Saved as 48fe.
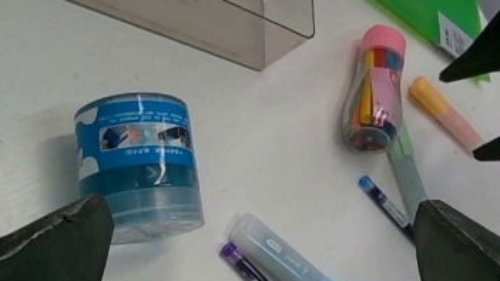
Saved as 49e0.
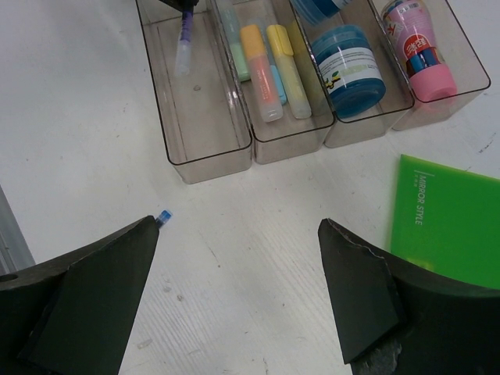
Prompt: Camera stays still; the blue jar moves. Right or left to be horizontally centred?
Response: left

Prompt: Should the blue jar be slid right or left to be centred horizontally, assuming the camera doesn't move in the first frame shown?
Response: right

